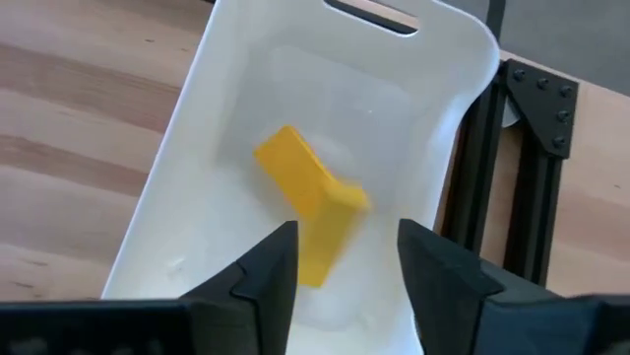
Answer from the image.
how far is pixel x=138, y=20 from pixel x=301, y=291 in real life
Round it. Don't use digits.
Twenty-two centimetres
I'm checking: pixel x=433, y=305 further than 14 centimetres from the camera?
Nope
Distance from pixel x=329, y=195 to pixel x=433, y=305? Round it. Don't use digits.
Ten centimetres
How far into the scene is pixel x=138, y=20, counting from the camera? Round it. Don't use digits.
Twenty-two centimetres
